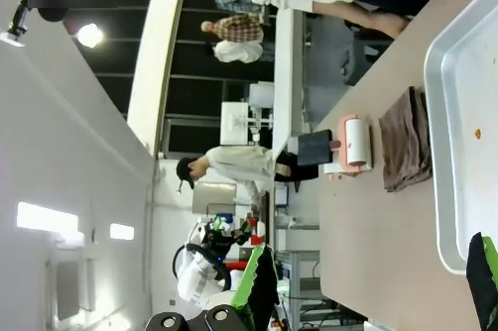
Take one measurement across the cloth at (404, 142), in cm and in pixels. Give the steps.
True size: about 16.7 cm
Opposite edges: (401, 95), (408, 185)
Apparent size = sqrt((408 - 401)^2 + (185 - 95)^2) = 90 px
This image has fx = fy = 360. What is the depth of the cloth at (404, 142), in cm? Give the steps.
Distance from the camera = focal length * true size / apparent size = 360 * 16.7 / 90 = 66.8 cm
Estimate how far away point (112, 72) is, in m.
5.243
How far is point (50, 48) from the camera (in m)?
2.244
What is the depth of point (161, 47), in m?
5.630
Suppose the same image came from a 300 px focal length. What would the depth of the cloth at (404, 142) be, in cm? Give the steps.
Distance from the camera = focal length * true size / apparent size = 300 * 16.7 / 90 = 55.7 cm
